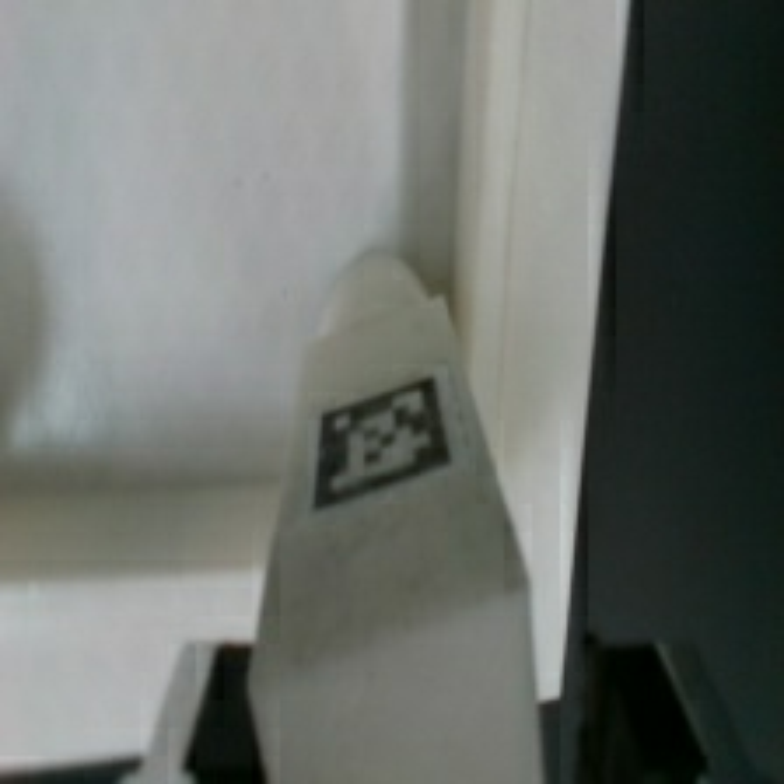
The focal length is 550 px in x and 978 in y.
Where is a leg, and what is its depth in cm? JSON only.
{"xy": [386, 456], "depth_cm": 8.4}
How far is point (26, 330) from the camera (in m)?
0.139
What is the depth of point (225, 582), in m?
0.129
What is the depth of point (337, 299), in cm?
13.9
